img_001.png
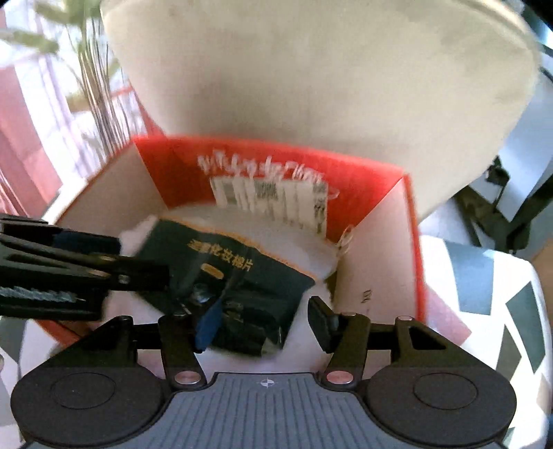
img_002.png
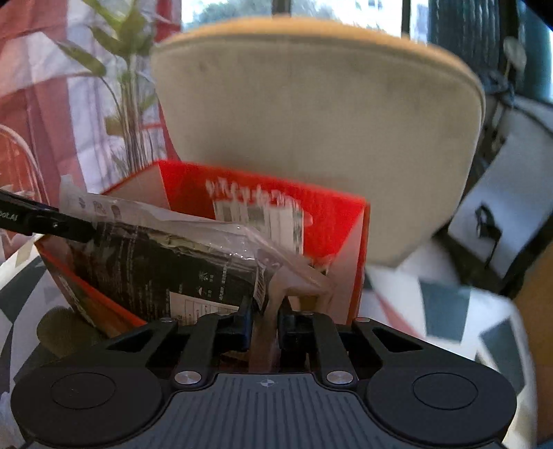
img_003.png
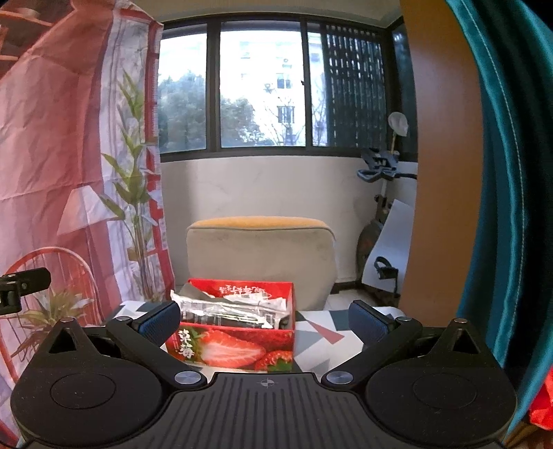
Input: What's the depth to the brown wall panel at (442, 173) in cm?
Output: 54.5 cm
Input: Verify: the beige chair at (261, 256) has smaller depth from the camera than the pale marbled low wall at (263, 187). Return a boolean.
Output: True
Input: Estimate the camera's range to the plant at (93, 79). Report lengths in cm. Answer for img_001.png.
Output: 40.1 cm
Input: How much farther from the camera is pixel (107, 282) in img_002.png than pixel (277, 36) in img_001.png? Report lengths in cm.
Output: 5.5 cm
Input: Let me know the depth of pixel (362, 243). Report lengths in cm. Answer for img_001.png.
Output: 24.0 cm
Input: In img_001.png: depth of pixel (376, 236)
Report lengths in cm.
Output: 22.0 cm
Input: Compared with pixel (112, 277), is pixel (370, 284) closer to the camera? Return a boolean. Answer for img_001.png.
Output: False
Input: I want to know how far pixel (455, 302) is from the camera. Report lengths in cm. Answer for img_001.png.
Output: 25.5 cm
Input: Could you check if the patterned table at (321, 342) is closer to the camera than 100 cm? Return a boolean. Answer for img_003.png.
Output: True
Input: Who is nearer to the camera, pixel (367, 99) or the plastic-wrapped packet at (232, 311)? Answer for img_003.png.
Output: The plastic-wrapped packet at (232, 311)
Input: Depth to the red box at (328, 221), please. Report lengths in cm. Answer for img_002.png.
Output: 30.2 cm
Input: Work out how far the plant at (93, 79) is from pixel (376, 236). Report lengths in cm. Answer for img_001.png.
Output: 63.1 cm
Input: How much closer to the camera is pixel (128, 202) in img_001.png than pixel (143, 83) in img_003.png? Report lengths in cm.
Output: 56.1 cm
